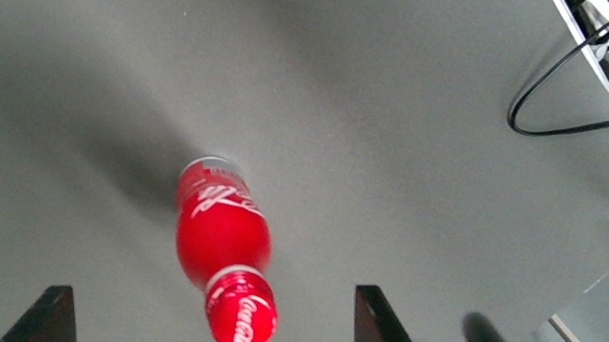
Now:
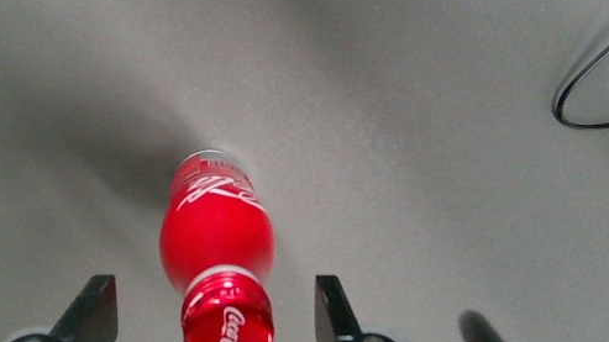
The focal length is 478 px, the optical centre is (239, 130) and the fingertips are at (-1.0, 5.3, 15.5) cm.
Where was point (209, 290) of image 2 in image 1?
[227, 286]
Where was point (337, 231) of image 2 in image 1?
[321, 226]
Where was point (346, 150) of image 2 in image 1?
[329, 155]
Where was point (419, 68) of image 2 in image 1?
[393, 84]
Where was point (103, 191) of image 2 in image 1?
[107, 192]
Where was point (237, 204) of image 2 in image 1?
[242, 212]
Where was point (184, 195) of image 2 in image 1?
[196, 204]
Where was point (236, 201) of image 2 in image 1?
[241, 210]
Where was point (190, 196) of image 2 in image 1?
[202, 206]
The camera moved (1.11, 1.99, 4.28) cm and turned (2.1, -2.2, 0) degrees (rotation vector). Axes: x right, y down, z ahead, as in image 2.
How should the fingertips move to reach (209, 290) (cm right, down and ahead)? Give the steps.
In image 1: (227, 286)
Lens distortion: small
With the camera's turn undone = (227, 286) rotated by (-2.1, 2.2, 0) degrees = (245, 306)
Disparity in x = 245 - 209 = 36 px
Pixels from centre = 245 - 239 = 6 px
Depth = (focal length · move right - pixels from centre · move ahead) / disparity = (478 · 1.11 - 6 · 4.28) / 36 = (530.58 - 25.68) / 36 = 504.9 / 36 = 14.0 cm
Right of the camera = (x - centre x) · depth / focal length = (209 - 239) · 14.0 / 478 = -0.9 cm
Down from the camera = (y - centre y) · depth / focal length = (290 - 130) · 14.0 / 478 = 4.7 cm
From the fingertips = (right, down, depth) - fingertips = (-0.9, 4.7, 14.0) - (-1.0, 5.3, 15.5) = (0.1, -0.6, -1.5) cm
Would closing now pinch that exact spot? yes
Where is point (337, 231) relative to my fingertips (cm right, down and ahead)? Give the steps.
In image 1: (321, 226)
Lens distortion: small
With the camera's turn undone = (321, 226) rotated by (-2.1, 2.2, 0) degrees = (341, 245)
Disparity in y = 245 - 231 = 14 px
Pixels from centre = 245 - 130 = 115 px
Depth = (focal length · move down - pixels from centre · move ahead) / disparity = (478 · 1.99 - 115 · 4.28) / 14 = (951.22 - 492.2) / 14 = 459.02 / 14 = 32.8 cm
Right of the camera = (x - centre x) · depth / focal length = (337 - 239) · 32.8 / 478 = 6.7 cm
Down from the camera = (y - centre y) · depth / focal length = (231 - 130) · 32.8 / 478 = 6.9 cm
From the fingertips = (right, down, depth) - fingertips = (6.7, 6.9, 32.8) - (-1.0, 5.3, 15.5) = (7.7, 1.6, 17.3) cm
Would closing now pinch that exact spot? no
